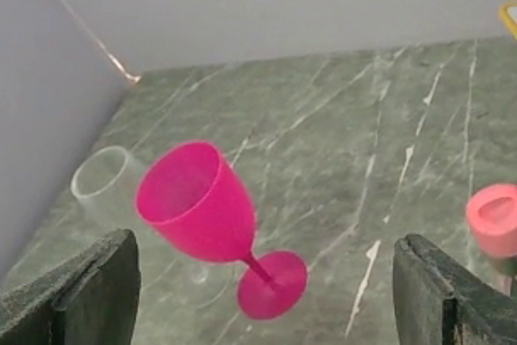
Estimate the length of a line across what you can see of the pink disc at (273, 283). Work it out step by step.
Physical size ≈ 7.4 cm
Endpoints: (245, 313), (300, 257)
Size in the image = √((300 - 245)² + (313 - 257)²) = 78 px
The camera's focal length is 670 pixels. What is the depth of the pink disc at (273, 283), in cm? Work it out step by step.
Distance from the camera = focal length · physical size / size in the image = 670 · 7.4 / 78 = 63.6 cm
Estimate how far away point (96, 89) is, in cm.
102.1
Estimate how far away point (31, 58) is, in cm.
92.8
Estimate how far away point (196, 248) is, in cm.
54.3
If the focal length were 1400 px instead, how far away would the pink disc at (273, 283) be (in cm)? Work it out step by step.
Distance from the camera = focal length · physical size / size in the image = 1400 · 7.4 / 78 = 132.8 cm
